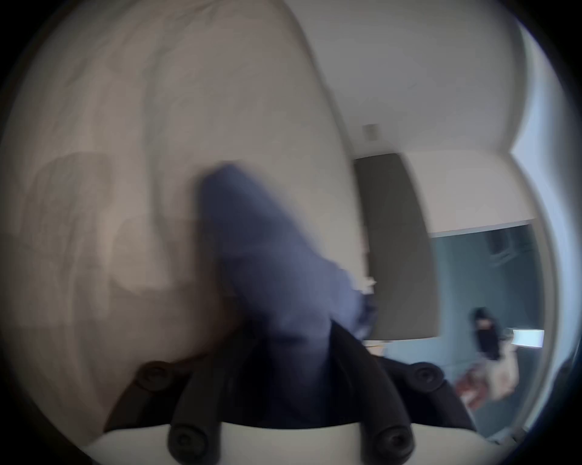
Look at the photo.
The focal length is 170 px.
Compute the depth of point 385,195 in camera coordinates. Reply in plain English.
Maybe 1130 millimeters.

Compare the depth of point 435,310 and point 389,183; which is closer to the camera? Reply in plain English.
Point 435,310 is nearer.

Say whether point 401,323 sits closer to the lens than point 384,166 does.
Yep

How much is the distance from point 401,323 to point 435,310? Reply in plain English.
That's roughly 213 millimeters.

Point 395,187 or point 384,277, which one's closer? Reply in plain English.
Looks like point 384,277.

